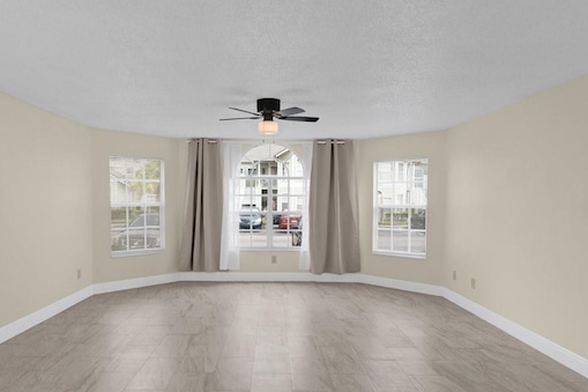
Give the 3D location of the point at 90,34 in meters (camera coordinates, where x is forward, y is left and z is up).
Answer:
(2.37, 1.28, 1.02)

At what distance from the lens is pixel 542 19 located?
2.31 metres

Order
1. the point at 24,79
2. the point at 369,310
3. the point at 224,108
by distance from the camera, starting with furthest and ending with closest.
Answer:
the point at 369,310 → the point at 224,108 → the point at 24,79

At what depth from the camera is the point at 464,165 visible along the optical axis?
17.9 feet

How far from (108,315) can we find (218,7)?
13.4 ft

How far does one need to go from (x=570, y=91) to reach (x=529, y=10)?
1.81 metres

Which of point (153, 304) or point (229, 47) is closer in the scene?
point (229, 47)

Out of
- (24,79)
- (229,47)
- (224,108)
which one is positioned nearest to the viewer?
(229,47)

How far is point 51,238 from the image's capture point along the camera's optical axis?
15.0ft

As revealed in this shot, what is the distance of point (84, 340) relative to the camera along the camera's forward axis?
379 cm

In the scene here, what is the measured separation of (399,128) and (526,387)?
366 centimetres

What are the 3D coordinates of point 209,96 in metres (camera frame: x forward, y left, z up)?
(3.85, 0.85, 1.00)

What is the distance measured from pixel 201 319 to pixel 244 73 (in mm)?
2962

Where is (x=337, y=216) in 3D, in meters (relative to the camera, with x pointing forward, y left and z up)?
(6.63, -0.73, -0.36)

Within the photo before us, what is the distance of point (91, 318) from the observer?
177 inches

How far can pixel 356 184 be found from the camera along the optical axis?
6798 millimetres

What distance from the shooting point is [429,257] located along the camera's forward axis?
6.12 metres

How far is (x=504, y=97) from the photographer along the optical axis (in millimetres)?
4107

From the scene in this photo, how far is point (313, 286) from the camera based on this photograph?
6.53m

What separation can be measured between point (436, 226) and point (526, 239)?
1.93m

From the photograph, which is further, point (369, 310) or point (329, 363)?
point (369, 310)

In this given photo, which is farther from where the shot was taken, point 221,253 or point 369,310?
point 221,253

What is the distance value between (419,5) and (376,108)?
92.8 inches
